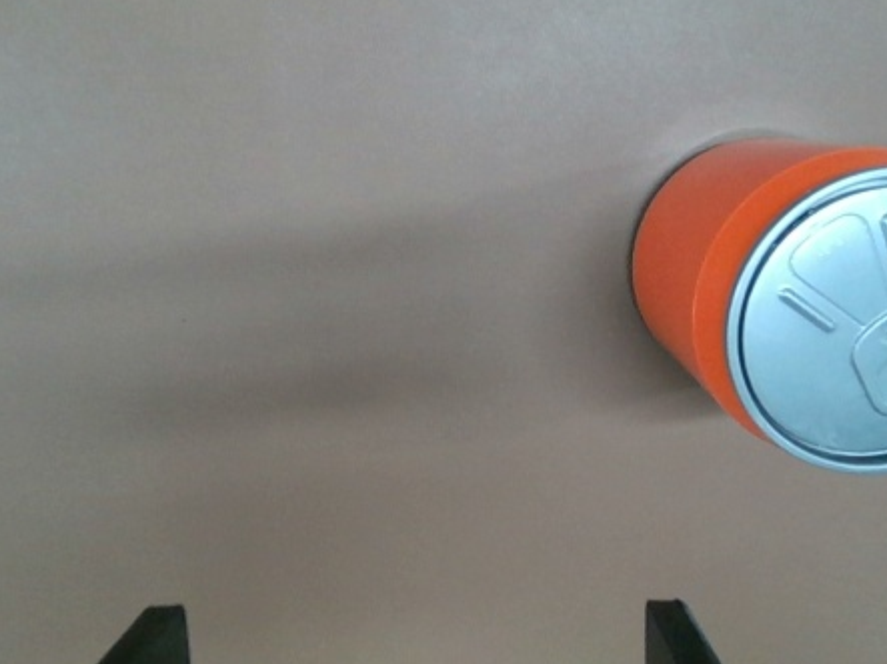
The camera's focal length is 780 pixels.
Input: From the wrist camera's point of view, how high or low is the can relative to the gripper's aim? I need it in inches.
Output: Up 2.0 inches
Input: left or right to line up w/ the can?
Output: Right
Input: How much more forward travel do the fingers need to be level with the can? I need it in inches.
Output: 9.3 inches
